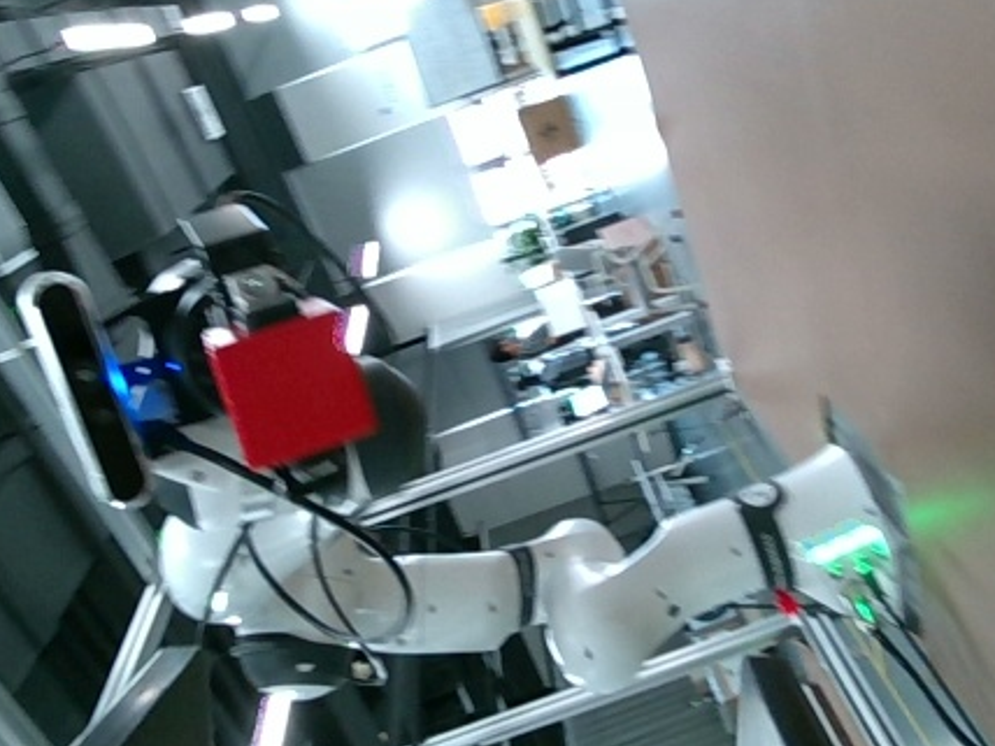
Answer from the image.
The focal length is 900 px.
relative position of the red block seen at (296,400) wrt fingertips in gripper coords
7.3 centimetres left; 2.4 centimetres up; 15.2 centimetres forward
